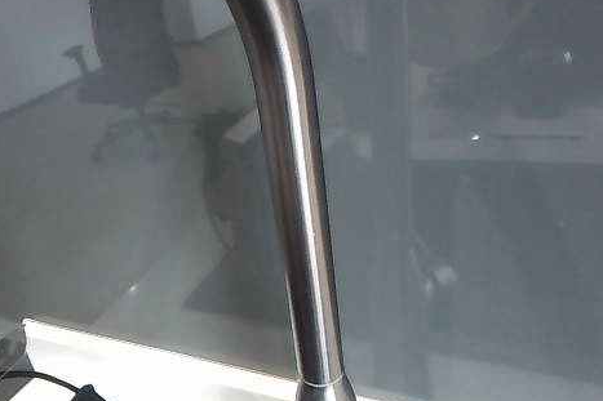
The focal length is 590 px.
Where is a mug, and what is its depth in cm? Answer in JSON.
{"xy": [462, 14], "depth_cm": 26.4}
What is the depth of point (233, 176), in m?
0.367
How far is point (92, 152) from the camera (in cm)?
41.1
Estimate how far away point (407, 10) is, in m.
0.273
